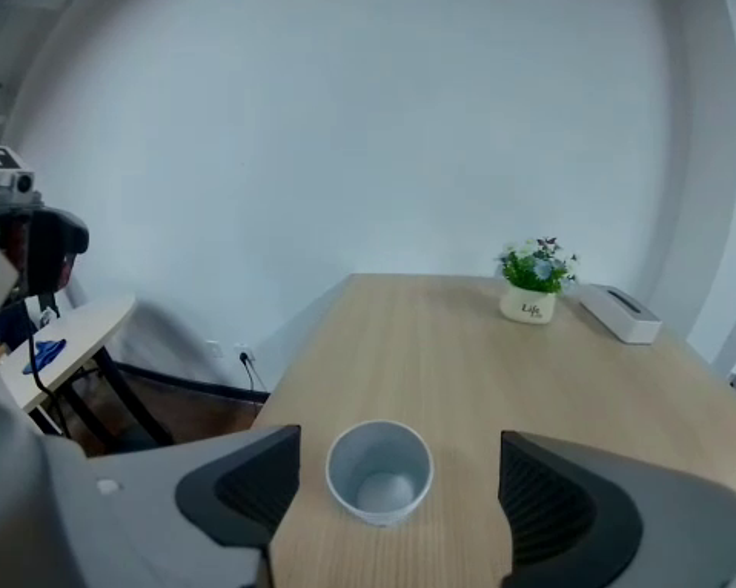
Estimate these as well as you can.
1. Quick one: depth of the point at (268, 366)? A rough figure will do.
about 105 centimetres
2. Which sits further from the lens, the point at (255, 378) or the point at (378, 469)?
the point at (255, 378)
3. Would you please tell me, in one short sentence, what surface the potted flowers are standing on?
They are standing on a light wood-grain tabletop.
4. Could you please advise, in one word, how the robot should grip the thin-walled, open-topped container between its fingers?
Gently
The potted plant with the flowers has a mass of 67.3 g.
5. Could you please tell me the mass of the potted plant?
67.3 g
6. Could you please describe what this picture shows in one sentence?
A gripper's two dark-tipped fingers are on either side of an empty pale cup on a wooden table, with a small potted plant and a white box farther back.
